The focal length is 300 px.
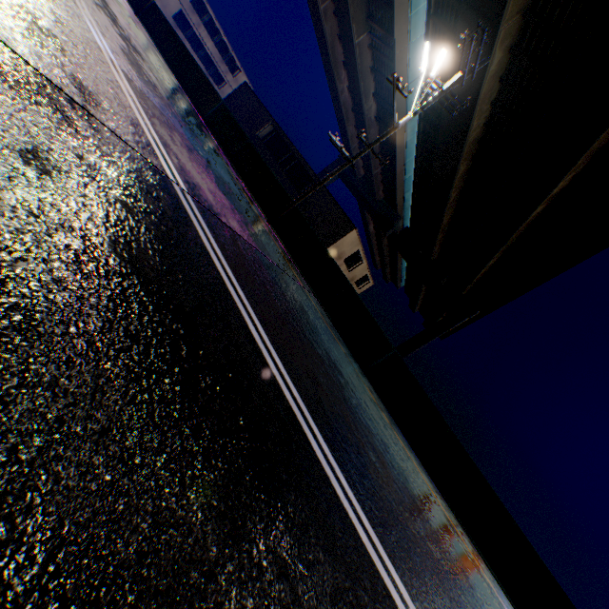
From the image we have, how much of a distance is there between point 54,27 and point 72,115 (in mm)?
2225

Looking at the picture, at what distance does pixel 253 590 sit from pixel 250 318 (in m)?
2.53

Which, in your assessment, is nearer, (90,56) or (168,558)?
(168,558)

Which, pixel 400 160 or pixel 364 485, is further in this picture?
pixel 400 160

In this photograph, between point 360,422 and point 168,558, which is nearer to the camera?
point 168,558

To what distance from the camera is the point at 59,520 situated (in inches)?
36.9

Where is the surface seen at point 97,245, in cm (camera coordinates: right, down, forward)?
(-130, -37, 191)

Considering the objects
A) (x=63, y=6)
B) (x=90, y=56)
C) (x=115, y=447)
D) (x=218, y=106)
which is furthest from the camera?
(x=218, y=106)

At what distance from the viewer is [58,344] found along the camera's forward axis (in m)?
1.28

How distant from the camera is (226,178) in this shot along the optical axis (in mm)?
9531

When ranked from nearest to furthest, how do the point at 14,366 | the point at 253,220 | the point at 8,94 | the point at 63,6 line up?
the point at 14,366 < the point at 8,94 < the point at 63,6 < the point at 253,220

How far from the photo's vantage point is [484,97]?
1828 cm

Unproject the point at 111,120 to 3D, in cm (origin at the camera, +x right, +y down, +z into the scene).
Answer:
(-222, -212, 351)

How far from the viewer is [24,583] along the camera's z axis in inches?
31.4

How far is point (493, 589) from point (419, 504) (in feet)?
13.4

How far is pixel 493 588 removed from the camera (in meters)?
7.21

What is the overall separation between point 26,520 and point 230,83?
62.6 meters

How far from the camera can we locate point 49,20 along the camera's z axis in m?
3.71

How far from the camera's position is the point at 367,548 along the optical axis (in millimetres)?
2676

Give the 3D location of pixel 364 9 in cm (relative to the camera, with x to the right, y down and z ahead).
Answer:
(449, -2195, 2262)

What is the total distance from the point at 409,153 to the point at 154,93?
34538 mm

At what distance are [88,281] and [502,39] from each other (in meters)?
21.6

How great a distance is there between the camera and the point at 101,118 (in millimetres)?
3256
